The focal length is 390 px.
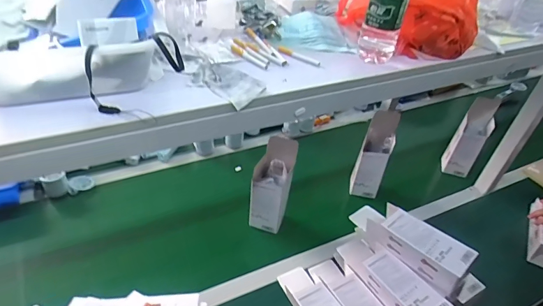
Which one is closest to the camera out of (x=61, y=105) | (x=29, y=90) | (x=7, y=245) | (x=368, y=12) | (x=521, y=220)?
(x=29, y=90)

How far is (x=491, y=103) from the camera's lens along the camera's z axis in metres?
0.967

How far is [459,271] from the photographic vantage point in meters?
0.683

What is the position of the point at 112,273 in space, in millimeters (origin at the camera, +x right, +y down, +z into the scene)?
(-427, 324, 1054)

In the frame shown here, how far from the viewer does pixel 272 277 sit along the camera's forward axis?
951 mm

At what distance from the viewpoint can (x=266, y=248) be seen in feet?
3.844

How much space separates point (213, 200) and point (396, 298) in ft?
2.017

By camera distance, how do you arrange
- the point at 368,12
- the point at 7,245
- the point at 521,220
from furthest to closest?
the point at 521,220, the point at 7,245, the point at 368,12

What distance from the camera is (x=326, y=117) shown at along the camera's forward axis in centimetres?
126.5

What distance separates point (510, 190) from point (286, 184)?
2.040 feet

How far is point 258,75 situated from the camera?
61.2cm

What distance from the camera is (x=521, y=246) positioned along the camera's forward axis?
1039mm

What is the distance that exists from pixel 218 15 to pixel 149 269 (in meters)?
0.744

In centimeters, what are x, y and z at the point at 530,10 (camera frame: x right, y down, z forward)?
(49.9, -27.4, 75.7)

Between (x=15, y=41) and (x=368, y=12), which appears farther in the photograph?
(x=368, y=12)

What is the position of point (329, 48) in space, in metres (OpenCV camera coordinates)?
(0.101, -0.183, 0.689)

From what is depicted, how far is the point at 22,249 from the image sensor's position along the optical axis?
91.8 centimetres

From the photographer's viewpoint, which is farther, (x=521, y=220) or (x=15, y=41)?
(x=521, y=220)

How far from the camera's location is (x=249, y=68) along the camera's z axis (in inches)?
24.46

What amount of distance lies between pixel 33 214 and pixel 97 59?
654 mm

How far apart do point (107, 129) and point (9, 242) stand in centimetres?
63.3

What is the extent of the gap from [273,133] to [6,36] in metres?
0.787
